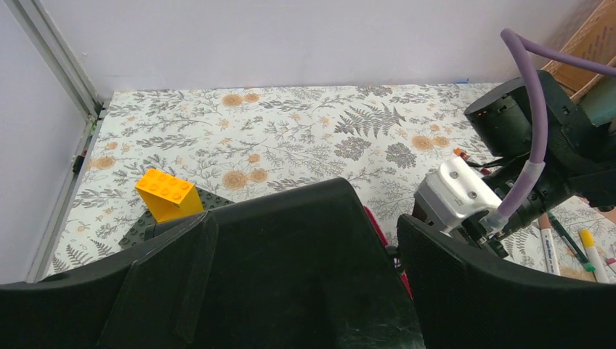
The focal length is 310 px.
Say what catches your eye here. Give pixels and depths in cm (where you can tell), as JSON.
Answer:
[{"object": "cabinet", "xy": [290, 276], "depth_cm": 24.7}, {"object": "yellow brick", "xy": [167, 193], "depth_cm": 37.1}, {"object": "dark studded plate", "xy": [142, 231]}]

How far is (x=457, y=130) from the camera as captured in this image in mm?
632

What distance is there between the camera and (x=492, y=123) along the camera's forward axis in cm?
27.3

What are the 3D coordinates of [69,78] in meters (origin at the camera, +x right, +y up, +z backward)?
(-0.435, 0.181, -0.559)

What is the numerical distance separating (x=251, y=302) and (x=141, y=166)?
1.289 feet

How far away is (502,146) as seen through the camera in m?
0.277

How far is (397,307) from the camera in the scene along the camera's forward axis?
0.238 metres

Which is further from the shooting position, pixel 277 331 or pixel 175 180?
pixel 175 180

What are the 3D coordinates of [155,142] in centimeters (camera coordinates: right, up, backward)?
(-27.8, 6.4, -55.9)

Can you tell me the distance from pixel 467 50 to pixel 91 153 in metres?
0.766

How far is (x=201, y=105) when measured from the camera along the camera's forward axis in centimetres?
62.5

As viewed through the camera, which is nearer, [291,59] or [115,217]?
[115,217]

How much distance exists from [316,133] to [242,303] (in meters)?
0.411

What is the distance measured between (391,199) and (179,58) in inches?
18.59

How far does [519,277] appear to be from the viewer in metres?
0.070

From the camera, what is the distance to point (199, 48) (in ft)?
1.910

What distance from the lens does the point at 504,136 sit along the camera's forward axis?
0.889ft

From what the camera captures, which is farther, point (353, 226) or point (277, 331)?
point (353, 226)
